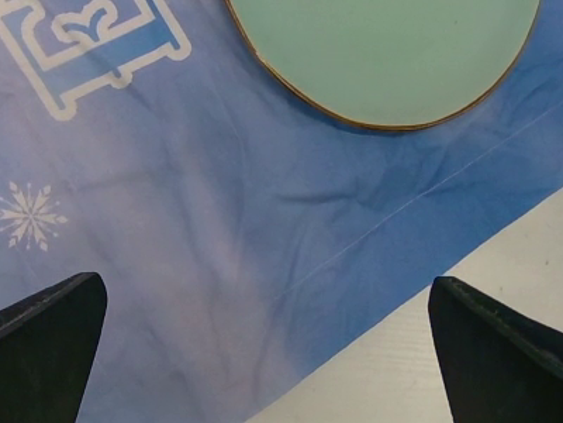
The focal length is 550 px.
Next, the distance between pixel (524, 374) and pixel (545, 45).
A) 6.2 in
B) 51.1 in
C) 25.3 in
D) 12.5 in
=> D)
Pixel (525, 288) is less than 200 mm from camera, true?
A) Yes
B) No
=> B)
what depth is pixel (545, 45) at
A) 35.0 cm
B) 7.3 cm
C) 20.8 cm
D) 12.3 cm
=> A)
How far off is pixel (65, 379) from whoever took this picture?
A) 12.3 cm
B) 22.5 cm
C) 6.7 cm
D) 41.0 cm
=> A)
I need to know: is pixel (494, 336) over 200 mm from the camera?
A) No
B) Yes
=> A)
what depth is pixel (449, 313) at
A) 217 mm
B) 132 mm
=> B)
